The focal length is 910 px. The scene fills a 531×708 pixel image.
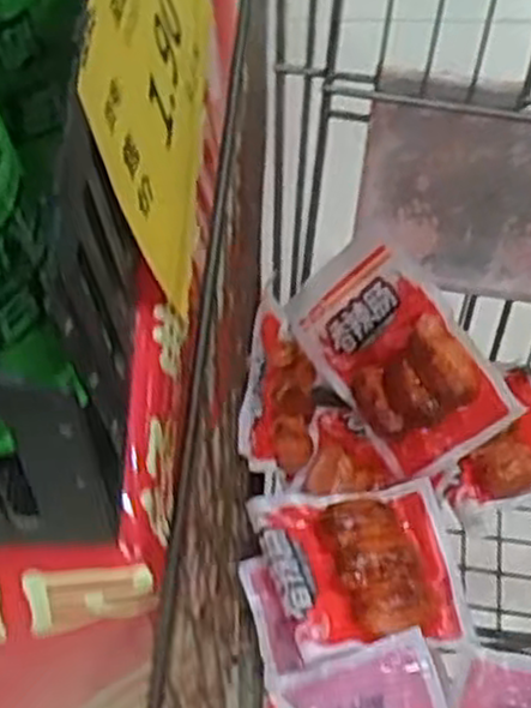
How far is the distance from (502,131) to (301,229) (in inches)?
6.18

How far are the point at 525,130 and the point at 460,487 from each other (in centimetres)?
25.5

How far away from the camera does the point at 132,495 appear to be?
0.35 m

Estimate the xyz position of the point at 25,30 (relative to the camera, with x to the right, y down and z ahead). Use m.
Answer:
(-0.083, -0.112, 0.312)

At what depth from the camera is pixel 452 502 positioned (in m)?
0.66

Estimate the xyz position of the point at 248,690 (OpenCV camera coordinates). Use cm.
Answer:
(-0.9, 20.9, 60.2)

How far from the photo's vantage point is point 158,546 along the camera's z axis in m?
0.35

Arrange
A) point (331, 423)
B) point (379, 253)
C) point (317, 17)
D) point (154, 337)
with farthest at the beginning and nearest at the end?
point (331, 423)
point (379, 253)
point (317, 17)
point (154, 337)

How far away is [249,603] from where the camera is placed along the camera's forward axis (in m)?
0.61

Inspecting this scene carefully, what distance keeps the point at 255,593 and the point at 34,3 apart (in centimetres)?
41.5

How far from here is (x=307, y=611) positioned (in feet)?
1.89

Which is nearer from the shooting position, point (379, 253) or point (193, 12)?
point (193, 12)

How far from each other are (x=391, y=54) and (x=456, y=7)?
48mm

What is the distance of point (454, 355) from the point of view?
2.053ft

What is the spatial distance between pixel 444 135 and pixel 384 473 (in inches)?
9.64

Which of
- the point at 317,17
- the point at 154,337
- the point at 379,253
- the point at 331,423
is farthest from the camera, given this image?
the point at 331,423

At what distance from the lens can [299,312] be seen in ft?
2.23

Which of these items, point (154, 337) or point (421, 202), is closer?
point (154, 337)

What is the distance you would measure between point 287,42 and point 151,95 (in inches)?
9.44

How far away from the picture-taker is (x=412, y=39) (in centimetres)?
53.7

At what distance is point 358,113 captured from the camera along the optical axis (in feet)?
1.90

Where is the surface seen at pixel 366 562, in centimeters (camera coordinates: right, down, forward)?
(6.5, 13.1, 59.5)

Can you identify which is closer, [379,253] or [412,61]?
[412,61]
